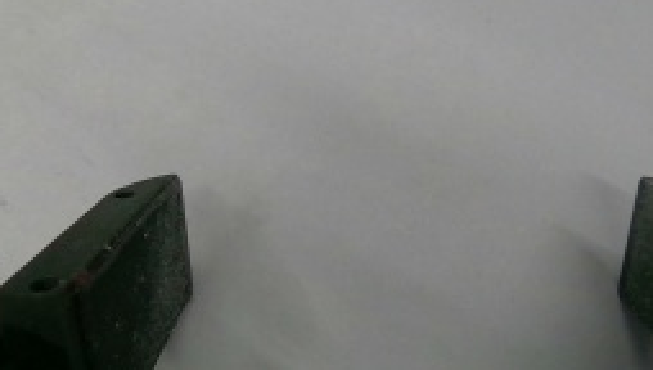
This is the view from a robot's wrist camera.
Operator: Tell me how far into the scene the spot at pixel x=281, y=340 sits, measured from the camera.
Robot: About 94mm.
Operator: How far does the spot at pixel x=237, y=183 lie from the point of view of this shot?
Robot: About 109mm.
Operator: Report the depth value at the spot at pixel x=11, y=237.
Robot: About 106mm.
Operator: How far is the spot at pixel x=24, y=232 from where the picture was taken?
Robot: About 106mm.
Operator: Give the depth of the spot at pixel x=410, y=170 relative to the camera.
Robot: About 108mm.
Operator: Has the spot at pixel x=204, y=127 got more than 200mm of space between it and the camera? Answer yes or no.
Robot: No.
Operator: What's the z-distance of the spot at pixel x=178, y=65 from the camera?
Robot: About 123mm.
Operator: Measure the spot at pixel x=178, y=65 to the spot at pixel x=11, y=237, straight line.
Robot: About 47mm.
